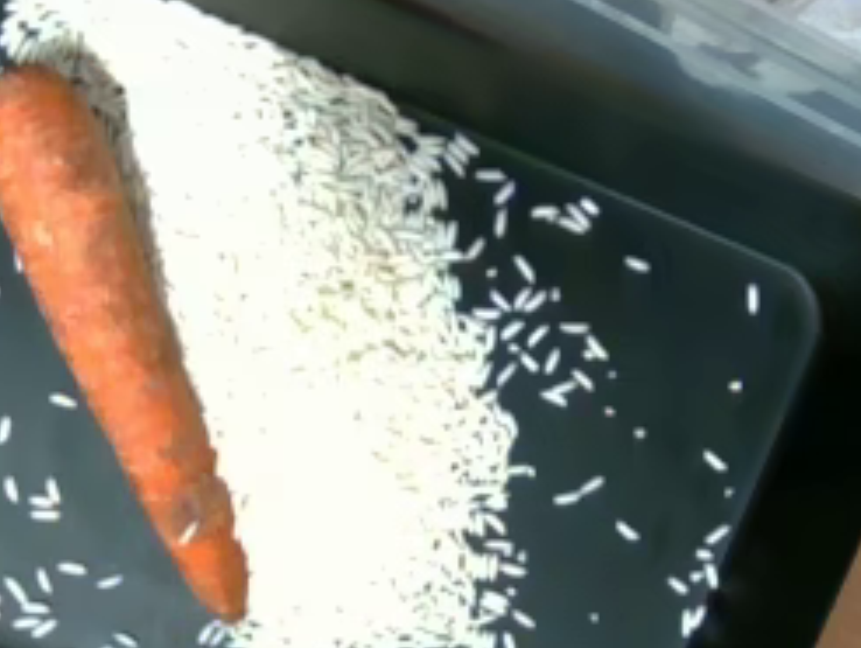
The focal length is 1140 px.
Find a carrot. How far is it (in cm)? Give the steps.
Location: (110, 338)
Opposite edges: (8, 66), (243, 614)
Apparent size = sqrt((243 - 8)^2 + (614 - 66)^2) = 596 px
Real size: about 13.1 cm
Distance = focal length * real size / apparent size = 1140 * 13.1 / 596 = 25.1 cm
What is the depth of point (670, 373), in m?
0.28
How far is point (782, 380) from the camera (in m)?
0.28
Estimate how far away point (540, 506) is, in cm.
27.8
